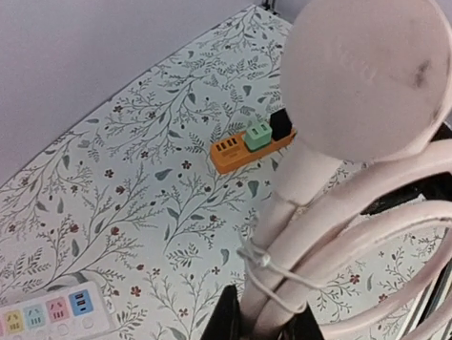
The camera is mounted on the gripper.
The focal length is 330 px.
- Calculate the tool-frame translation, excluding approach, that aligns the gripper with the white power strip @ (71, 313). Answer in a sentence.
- The alignment correction needed for the white power strip @ (71, 313) in the end effector's frame is 10.8in to the left and 11.9in down.
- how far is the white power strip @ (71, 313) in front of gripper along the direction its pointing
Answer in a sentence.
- For the fingertips to be even with the white power strip @ (71, 313), the arm must advance 6.2in.
